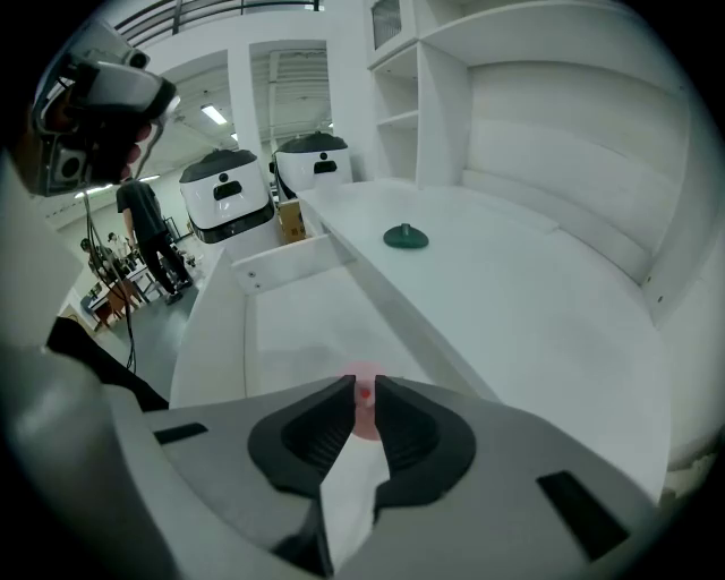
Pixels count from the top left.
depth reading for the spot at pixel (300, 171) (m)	0.969
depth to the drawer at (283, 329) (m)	0.272
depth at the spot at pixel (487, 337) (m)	0.101
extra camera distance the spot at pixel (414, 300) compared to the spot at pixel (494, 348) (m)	0.036
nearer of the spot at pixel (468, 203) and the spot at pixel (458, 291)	spot at pixel (458, 291)
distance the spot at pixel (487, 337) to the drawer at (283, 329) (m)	0.283
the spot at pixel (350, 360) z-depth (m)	0.227
